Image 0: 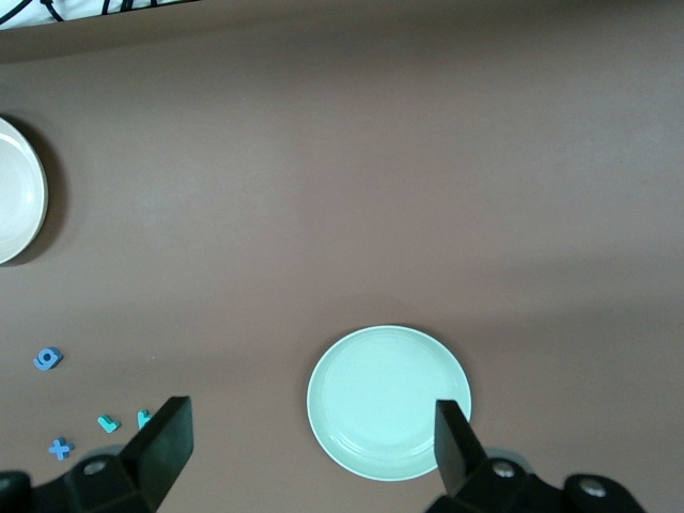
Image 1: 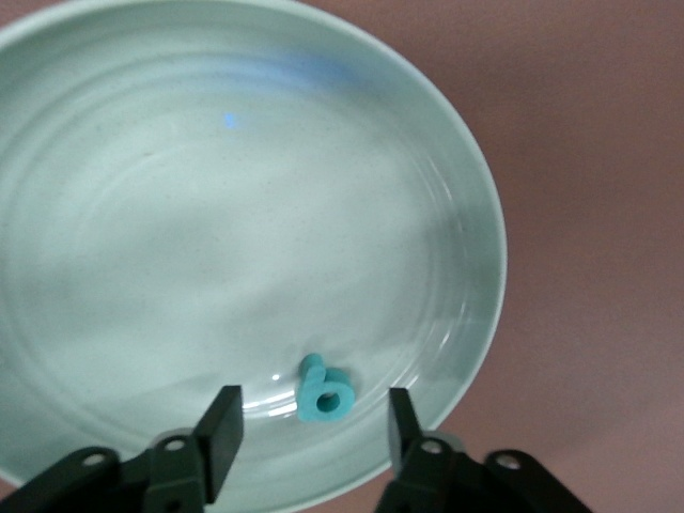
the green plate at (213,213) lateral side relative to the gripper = Left
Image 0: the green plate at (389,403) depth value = 52.0 centimeters
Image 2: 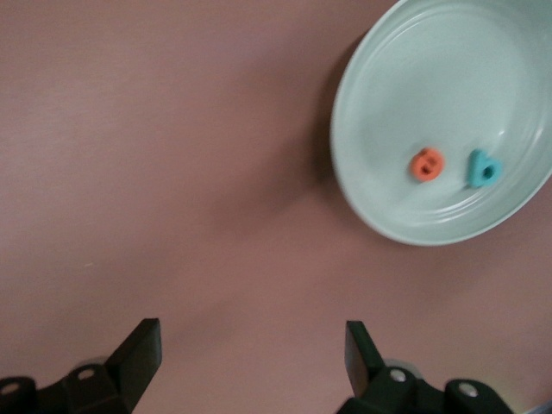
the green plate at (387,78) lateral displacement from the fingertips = 9.3 centimeters right
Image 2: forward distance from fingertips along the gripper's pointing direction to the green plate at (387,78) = 9.9 centimeters
